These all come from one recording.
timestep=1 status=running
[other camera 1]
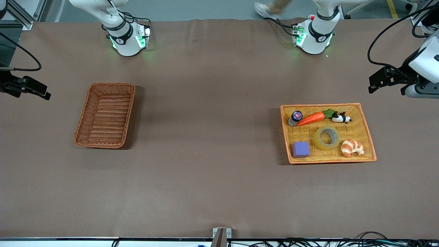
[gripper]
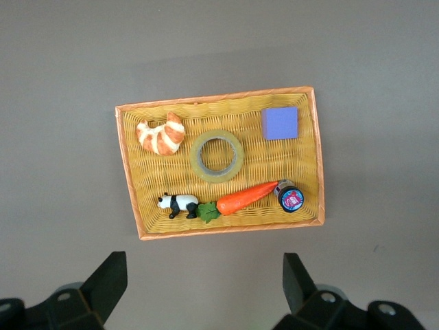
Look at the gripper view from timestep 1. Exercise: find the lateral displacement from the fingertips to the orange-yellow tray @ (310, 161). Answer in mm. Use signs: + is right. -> 193
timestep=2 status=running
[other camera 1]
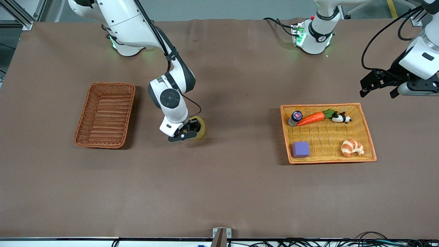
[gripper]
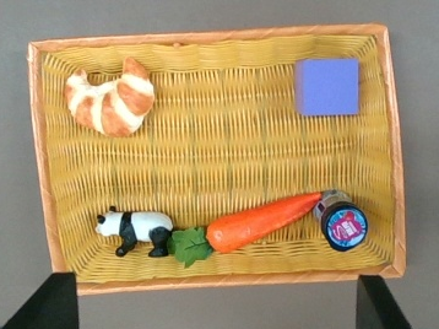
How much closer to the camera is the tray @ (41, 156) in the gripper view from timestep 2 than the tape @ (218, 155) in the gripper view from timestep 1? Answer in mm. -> 83
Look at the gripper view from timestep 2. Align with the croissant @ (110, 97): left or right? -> left
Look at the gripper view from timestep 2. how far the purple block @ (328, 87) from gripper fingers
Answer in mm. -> 378
